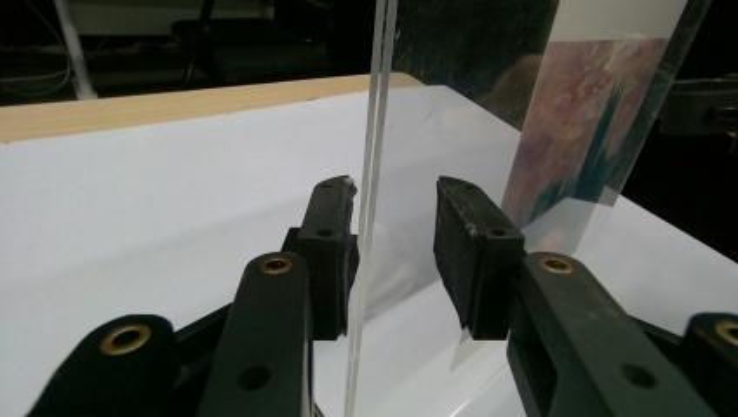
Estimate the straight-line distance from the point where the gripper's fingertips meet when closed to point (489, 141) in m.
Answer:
0.047

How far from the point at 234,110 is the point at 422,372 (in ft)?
1.302

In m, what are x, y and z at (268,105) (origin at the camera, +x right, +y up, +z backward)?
(-0.139, 0.144, -0.523)

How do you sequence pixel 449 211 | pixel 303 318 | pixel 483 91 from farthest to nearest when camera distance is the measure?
pixel 483 91, pixel 449 211, pixel 303 318

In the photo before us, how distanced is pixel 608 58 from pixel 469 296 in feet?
0.470

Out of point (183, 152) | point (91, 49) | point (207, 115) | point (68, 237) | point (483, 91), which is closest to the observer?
point (483, 91)

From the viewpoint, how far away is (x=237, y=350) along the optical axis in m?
0.055

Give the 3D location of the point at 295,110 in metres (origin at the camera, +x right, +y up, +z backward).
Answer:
(-0.095, 0.126, -0.484)

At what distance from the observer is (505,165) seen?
0.147m

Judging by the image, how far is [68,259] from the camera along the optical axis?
25.9 cm

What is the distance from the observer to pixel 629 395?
0.156 feet

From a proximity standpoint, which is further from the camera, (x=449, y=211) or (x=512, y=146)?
(x=512, y=146)

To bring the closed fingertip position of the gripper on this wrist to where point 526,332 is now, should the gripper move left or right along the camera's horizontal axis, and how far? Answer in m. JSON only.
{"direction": "right", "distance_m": 0.021}

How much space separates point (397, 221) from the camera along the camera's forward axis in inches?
4.16

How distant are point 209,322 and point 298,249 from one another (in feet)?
0.074

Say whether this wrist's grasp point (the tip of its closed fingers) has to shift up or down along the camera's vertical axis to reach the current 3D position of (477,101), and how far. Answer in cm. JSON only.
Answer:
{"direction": "up", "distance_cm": 3.6}

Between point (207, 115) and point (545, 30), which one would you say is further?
point (207, 115)

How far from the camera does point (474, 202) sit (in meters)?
0.093

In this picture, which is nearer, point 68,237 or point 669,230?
point 68,237

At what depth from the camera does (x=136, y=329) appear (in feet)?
0.199

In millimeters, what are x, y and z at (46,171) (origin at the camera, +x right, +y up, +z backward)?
(-270, 32, -313)

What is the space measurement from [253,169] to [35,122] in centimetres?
23.4

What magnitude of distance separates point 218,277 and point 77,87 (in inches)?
64.62

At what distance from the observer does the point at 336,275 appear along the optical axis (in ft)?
0.272

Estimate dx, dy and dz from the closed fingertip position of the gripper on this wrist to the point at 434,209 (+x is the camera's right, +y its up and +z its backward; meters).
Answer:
(0.010, 0.002, -0.005)

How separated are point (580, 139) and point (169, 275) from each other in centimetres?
27.1

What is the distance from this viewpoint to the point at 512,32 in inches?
4.56
